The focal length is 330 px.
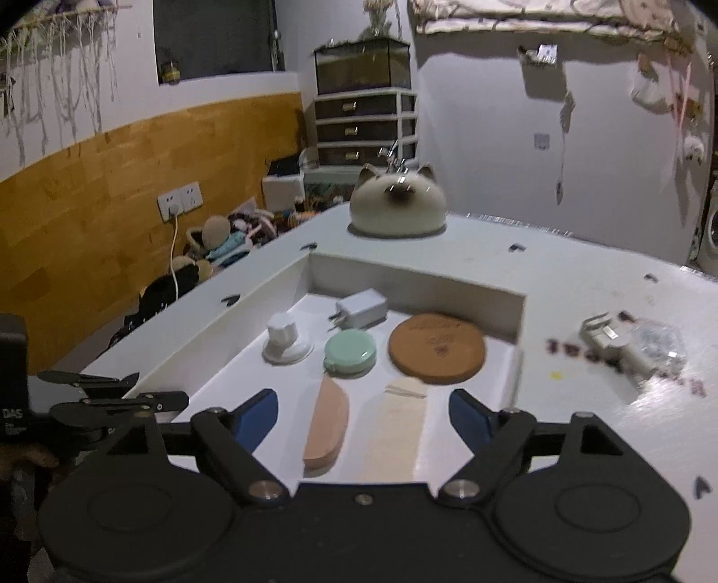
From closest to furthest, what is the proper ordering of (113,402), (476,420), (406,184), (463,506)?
(463,506)
(476,420)
(113,402)
(406,184)

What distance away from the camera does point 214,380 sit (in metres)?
0.31

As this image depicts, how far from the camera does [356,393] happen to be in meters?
0.29

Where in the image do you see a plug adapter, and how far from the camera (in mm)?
(363, 308), 355 mm

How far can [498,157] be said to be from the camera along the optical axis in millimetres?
1048

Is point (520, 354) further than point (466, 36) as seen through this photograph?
No

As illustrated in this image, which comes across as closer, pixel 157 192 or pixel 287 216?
pixel 157 192

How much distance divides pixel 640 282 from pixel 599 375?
269mm

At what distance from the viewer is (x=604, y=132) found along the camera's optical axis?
78.6 cm

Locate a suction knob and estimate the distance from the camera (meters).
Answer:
(286, 343), 0.323 meters

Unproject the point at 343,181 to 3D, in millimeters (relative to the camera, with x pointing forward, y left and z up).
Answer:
(1082, 81, 443)

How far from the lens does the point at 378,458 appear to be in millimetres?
216

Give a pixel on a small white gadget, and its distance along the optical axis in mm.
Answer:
[617, 343], 279 mm

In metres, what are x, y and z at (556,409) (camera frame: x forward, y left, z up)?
(0.252, -0.167, -0.087)

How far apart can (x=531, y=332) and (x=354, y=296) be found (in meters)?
0.20

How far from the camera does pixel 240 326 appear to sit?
34.1 centimetres

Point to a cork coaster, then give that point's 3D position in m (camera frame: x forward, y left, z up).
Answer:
(436,347), at (0.315, -0.067, -0.035)

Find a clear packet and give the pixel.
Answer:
[659, 341]

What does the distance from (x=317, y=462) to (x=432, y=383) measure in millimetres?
125

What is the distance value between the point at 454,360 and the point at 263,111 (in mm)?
1295

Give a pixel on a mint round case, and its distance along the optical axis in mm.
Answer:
(351,356), 306 mm

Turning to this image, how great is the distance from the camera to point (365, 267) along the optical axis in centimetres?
39.1

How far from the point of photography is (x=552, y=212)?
1042 mm
